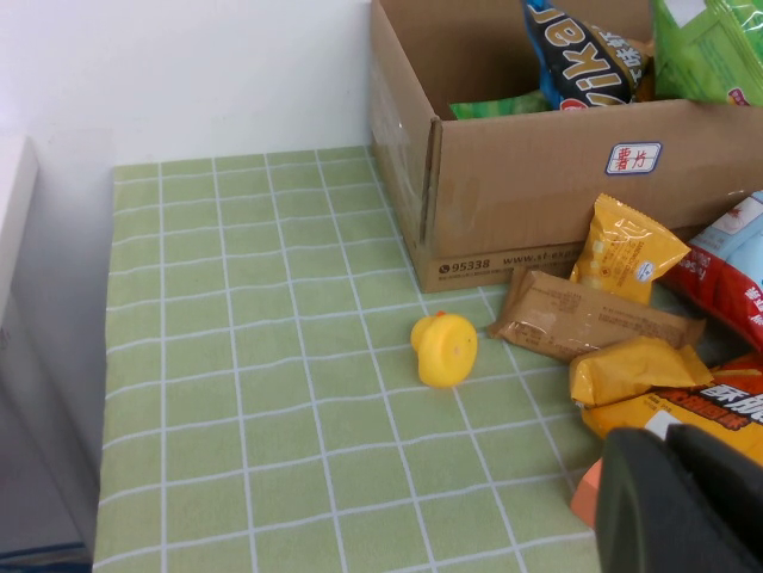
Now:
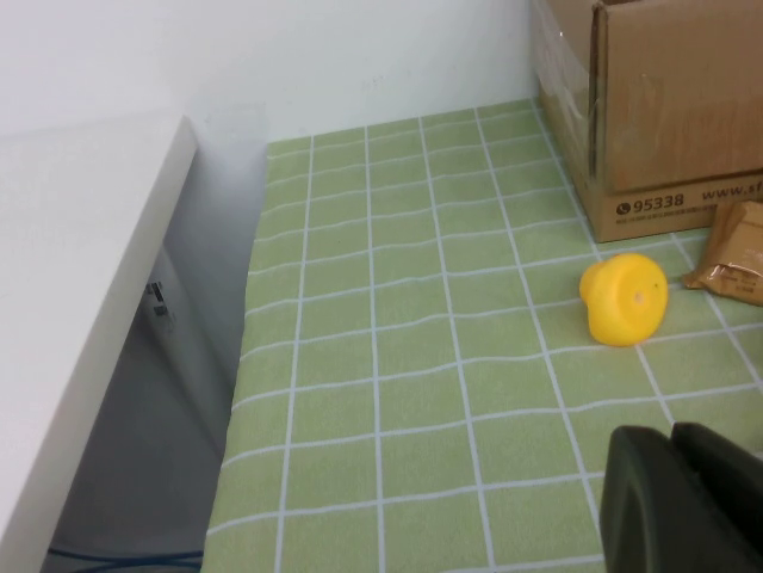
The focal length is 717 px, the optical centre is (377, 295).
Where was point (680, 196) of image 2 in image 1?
[487, 261]
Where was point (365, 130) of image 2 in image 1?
[212, 162]
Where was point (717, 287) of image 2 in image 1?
[512, 338]
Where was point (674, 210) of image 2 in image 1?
[482, 271]
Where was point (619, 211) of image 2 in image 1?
[441, 271]
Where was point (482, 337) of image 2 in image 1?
[331, 378]
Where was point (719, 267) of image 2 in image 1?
[514, 324]
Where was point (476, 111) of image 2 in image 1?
[316, 153]
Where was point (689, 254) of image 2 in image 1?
[492, 307]
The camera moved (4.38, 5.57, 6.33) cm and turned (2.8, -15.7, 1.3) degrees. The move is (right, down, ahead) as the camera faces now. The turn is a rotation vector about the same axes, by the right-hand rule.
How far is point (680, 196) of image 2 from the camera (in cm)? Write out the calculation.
Same point in image 1: (487, 261)
Lens distortion: small
With the camera's turn undone = (487, 261) rotated by (-2.8, 15.7, -1.3) degrees = (702, 290)
Disparity in y = 290 - 196 = 94 px
Pixels from centre = 290 - 295 = -5 px
Depth = (focal length * move down - pixels from centre * move ahead) / disparity = (717 * 5.57 - (-5) * 6.33) / 94 = (3993.69 - (-31.65)) / 94 = 4025.34 / 94 = 42.8 cm
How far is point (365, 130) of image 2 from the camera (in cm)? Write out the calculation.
Same point in image 1: (212, 162)
Lens distortion: small
With the camera's turn undone = (212, 162) rotated by (-2.8, 15.7, -1.3) degrees = (409, 202)
Disparity in y = 202 - 130 = 72 px
Pixels from centre = 202 - 295 = -93 px
Depth = (focal length * move down - pixels from centre * move ahead) / disparity = (717 * 5.57 - (-93) * 6.33) / 72 = (3993.69 - (-588.69)) / 72 = 4582.38 / 72 = 63.6 cm
